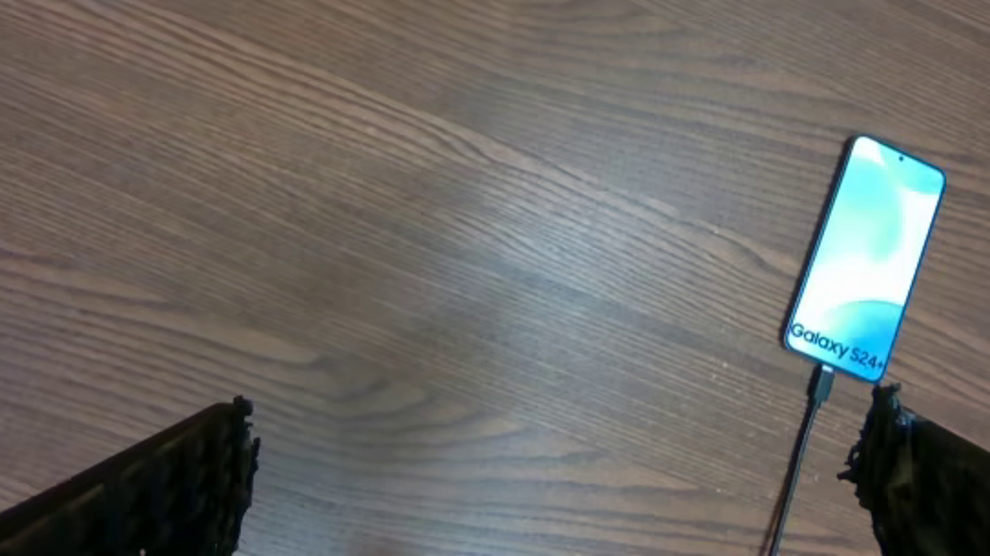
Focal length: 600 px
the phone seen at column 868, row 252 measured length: 15.5 centimeters
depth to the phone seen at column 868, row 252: 39.9 centimeters
